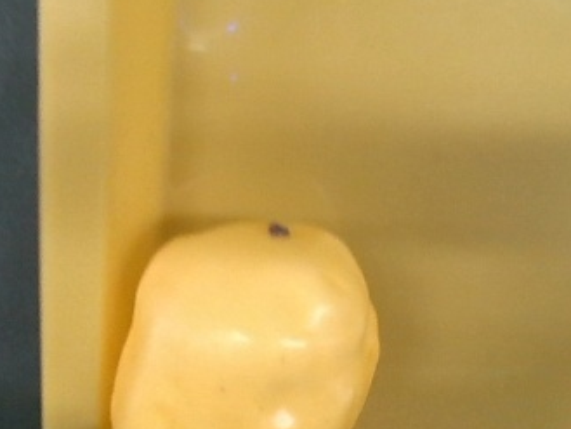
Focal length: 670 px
Q: Compare pixel <488, 158> with the potato located at <243, 389>: which one is closer to the camera?
A: From the camera's viewpoint, the closer of pixel <488, 158> and the potato located at <243, 389> is the potato located at <243, 389>.
Q: Depth of pixel <280, 402> from the viewer?
A: Relative to the camera, pixel <280, 402> sits at a depth of 5 inches.
Q: what is distance of pixel <58, 226> to the camera
A: Looking through the camera, pixel <58, 226> is about 6 inches away.
Q: Q: distance between pixel <408, 49> and the potato located at <243, 389>?
A: Pixel <408, 49> and the potato located at <243, 389> sit about 4 inches from each other.
Q: Judge whether pixel <379, 52> lies more than 20 inches away from the camera. Yes or no?
A: no
